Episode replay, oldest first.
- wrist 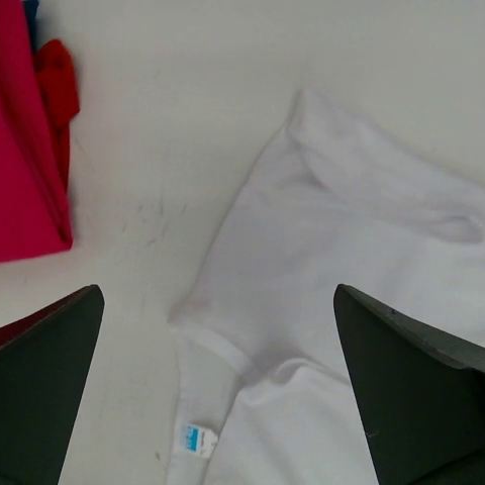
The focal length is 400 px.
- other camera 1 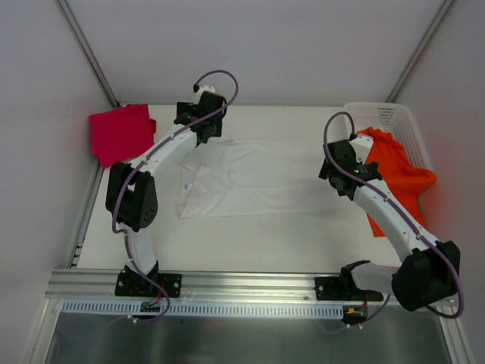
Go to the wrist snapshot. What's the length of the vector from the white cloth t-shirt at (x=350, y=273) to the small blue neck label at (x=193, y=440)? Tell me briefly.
~18.2 centimeters
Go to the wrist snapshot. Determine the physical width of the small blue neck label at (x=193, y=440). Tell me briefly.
Best guess: 2.8 centimeters.
